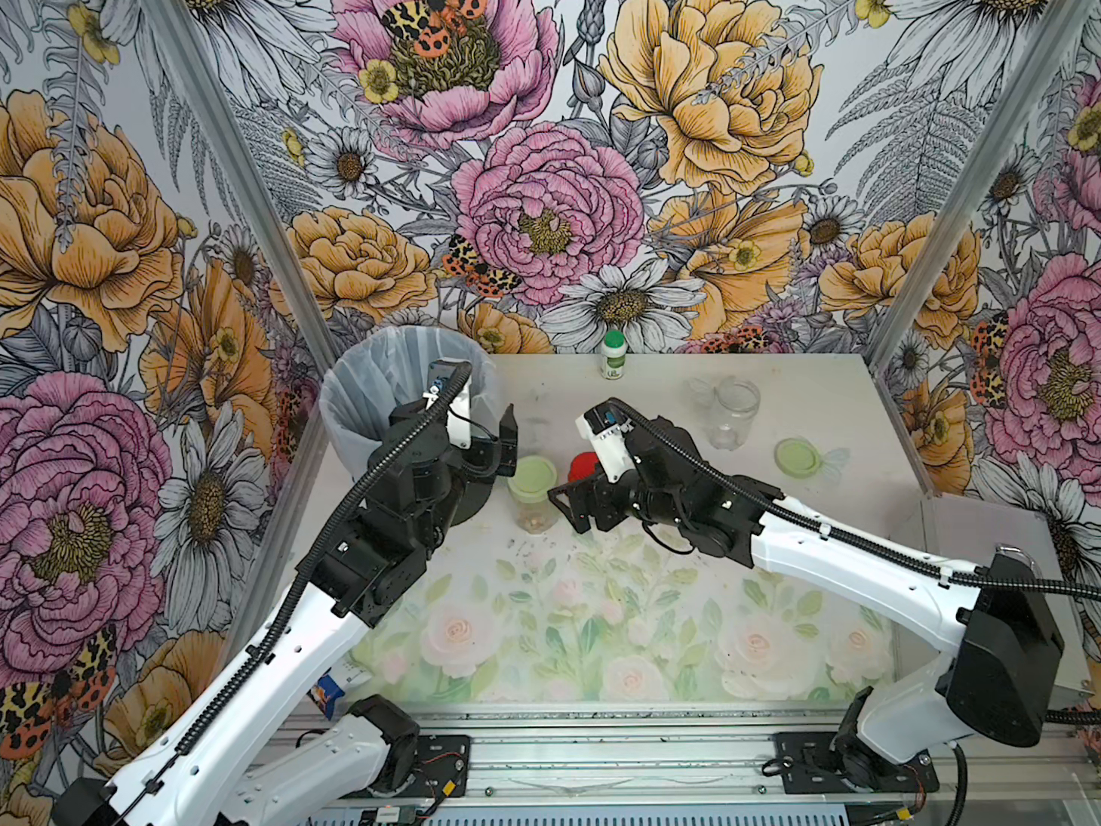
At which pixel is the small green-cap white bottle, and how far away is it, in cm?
(613, 364), 116.7 cm
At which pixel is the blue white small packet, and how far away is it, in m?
(324, 691), 0.786 m
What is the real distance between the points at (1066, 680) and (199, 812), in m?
0.88
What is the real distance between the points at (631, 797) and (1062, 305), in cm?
88.9
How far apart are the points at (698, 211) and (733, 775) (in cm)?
86.8
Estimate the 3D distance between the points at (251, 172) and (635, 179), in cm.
63.0
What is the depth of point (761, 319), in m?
1.21
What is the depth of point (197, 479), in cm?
84.3
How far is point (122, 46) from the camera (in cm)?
70.7
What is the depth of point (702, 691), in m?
0.81
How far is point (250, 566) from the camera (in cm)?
98.5
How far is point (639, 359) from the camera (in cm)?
126.3
